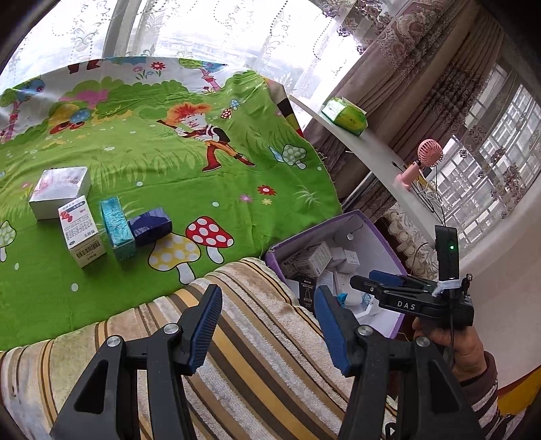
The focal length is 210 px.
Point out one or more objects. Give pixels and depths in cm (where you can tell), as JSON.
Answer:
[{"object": "dark blue box", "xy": [150, 222], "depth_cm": 21.4}, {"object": "silver box", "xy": [59, 191]}, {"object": "pink fan", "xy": [422, 162], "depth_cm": 47.6}, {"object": "green tissue pack", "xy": [344, 114], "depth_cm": 54.5}, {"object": "white carton", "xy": [80, 230]}, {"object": "green cartoon sheet", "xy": [168, 162], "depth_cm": 31.5}]

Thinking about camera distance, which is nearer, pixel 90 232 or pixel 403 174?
pixel 90 232

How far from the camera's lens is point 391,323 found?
337 millimetres

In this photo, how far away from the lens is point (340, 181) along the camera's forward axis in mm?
1307

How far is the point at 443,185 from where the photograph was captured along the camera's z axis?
1.24 m

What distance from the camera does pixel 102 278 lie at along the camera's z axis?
173 millimetres

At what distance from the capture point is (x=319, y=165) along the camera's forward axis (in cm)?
45.1

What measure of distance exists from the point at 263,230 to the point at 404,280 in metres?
0.23

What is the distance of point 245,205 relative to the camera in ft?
1.06

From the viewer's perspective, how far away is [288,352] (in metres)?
0.14

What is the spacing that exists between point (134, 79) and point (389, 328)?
833mm

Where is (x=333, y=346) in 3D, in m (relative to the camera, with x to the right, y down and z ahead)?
(0.029, 0.049, 0.079)

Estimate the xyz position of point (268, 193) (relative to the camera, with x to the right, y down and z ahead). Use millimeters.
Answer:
(3, -71, 361)

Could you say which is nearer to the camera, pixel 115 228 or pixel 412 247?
pixel 115 228

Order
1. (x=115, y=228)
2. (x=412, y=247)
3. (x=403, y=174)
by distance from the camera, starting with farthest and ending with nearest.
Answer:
(x=412, y=247) → (x=403, y=174) → (x=115, y=228)

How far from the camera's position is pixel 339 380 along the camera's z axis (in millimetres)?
134

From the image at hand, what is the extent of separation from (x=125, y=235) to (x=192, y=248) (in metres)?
0.09

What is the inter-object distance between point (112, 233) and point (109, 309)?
0.263 ft
